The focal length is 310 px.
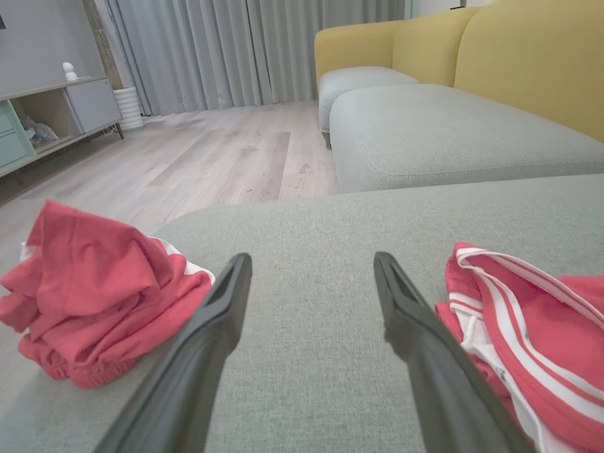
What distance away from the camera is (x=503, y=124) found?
737 mm

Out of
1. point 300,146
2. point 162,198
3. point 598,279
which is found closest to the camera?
point 598,279

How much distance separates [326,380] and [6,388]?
0.854m

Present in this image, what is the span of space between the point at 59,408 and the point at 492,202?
0.482m

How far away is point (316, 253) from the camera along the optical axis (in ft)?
1.078

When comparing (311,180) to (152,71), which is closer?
(311,180)

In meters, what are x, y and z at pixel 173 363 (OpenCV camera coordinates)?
(-0.028, 0.029, 0.065)

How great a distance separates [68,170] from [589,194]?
2596 millimetres

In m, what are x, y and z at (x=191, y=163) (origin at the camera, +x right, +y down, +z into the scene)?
(-0.664, -0.378, 1.886)

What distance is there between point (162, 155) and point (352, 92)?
1.365 metres

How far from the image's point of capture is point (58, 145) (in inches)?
78.55

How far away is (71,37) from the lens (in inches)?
101.55

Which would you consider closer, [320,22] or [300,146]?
[300,146]

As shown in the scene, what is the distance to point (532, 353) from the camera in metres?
0.167

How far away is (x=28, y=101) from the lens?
2.109 m

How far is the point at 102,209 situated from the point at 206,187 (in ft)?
1.562

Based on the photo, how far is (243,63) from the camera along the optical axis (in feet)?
11.033

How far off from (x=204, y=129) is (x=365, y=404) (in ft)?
9.243

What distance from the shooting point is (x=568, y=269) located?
0.843 feet

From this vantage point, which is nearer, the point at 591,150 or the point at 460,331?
the point at 460,331

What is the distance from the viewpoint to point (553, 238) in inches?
11.63

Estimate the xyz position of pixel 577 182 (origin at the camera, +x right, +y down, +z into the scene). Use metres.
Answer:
(0.387, -0.062, 0.410)

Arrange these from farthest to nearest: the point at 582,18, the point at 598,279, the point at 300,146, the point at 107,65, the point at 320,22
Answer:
1. the point at 320,22
2. the point at 107,65
3. the point at 300,146
4. the point at 582,18
5. the point at 598,279
